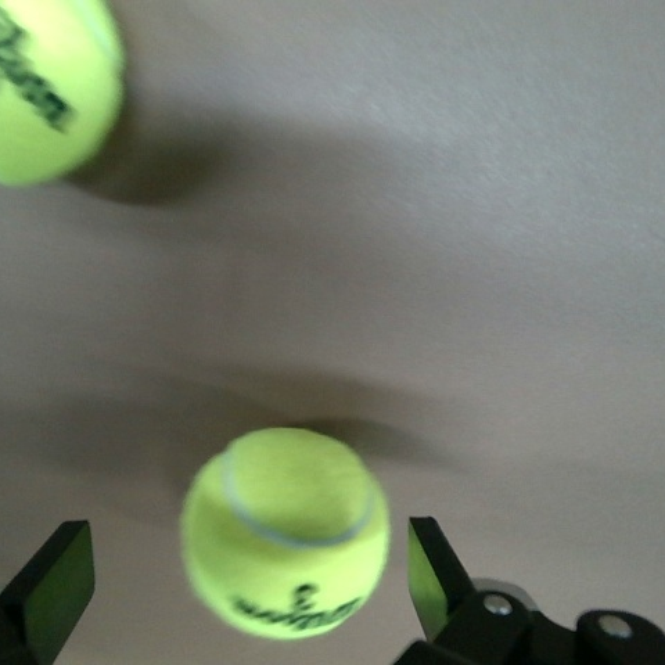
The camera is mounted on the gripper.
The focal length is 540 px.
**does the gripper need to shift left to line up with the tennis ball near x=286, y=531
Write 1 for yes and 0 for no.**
0

